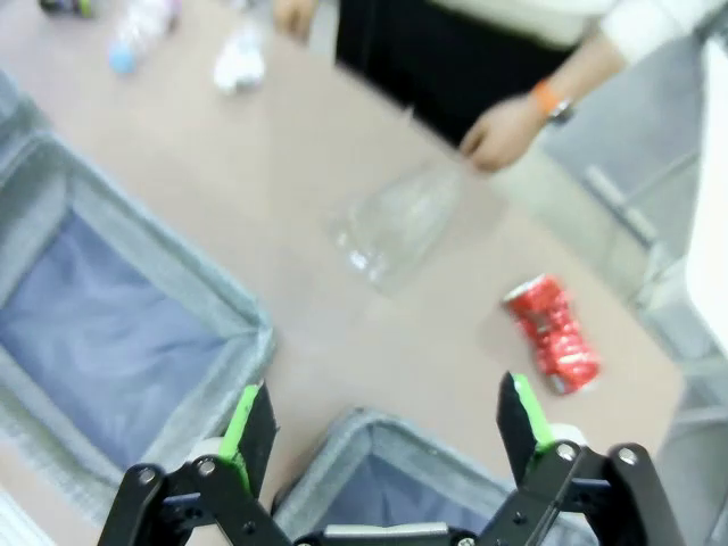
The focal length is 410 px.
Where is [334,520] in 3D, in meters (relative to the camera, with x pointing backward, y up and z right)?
(-0.327, -0.209, -0.024)

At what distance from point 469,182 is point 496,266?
10.1 centimetres

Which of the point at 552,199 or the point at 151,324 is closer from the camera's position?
the point at 151,324

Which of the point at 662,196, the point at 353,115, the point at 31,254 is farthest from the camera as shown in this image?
the point at 662,196

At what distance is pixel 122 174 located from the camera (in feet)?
1.24

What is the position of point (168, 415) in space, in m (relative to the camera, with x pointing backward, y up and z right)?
(-0.325, -0.116, -0.168)

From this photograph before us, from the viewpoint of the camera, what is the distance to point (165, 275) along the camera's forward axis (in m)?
0.35

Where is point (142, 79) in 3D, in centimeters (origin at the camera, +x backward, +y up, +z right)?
(-40.9, 24.4, -26.2)

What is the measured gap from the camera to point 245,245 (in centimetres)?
38.5

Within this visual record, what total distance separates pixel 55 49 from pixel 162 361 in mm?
472

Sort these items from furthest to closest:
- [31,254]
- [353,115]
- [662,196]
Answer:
1. [662,196]
2. [353,115]
3. [31,254]

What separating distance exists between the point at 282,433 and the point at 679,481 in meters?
1.96

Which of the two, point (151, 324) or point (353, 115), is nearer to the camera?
point (151, 324)

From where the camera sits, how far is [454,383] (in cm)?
39.0

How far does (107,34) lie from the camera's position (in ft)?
1.37

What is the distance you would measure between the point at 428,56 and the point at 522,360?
0.41m

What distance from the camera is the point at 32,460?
8.95 inches

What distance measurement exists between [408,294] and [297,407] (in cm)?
15.2

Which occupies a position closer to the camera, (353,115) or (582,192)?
(353,115)

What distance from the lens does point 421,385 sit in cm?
38.4

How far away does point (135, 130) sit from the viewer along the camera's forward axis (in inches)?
15.43

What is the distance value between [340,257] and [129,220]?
0.686ft

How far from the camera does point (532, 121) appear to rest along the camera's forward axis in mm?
463
